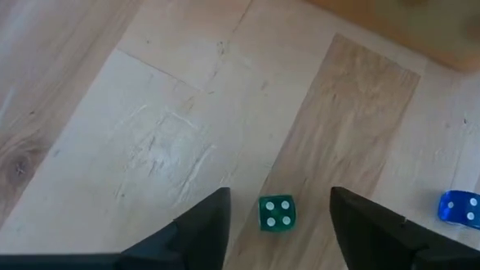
<question>Should a person facing the camera turn left to look at the tiny blue die at (465, 209)?</question>
<answer>Yes</answer>
<question>If the photo is rotated 180 degrees, on which side of the tiny blue die at (465, 209) does the tiny green die at (277, 213) appear, right or left?</question>
<answer>Right</answer>
